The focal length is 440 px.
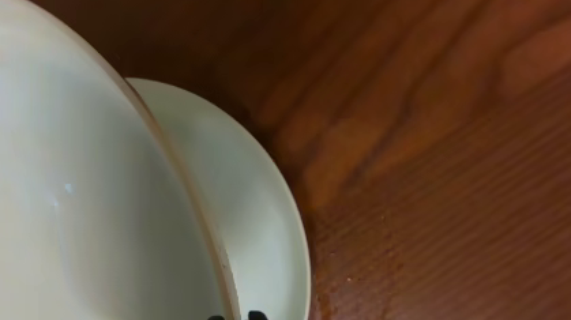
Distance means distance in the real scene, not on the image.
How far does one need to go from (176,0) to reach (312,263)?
145 millimetres

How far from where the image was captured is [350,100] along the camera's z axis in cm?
21.2

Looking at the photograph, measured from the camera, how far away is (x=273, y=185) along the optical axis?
0.646ft

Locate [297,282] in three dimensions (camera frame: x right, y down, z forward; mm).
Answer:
(5, 56, 202)

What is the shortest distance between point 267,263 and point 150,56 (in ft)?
0.388

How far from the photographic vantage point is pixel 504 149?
8.12 inches

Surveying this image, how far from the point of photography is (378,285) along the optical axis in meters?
0.207

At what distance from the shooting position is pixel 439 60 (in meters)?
0.210

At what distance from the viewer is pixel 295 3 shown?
21.6 cm

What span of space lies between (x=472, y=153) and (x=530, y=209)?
3.4cm

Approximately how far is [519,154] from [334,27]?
0.323 ft

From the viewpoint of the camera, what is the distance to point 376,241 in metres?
0.208

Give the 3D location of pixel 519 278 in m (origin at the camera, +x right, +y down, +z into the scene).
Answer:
(0.100, 0.052, 0.203)

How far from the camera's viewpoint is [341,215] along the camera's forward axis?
21.0 centimetres

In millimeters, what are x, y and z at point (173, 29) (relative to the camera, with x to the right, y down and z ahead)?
(-56, -65, 220)

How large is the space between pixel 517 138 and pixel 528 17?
5.2 centimetres

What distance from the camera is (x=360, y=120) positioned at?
0.211 meters

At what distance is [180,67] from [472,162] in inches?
5.61
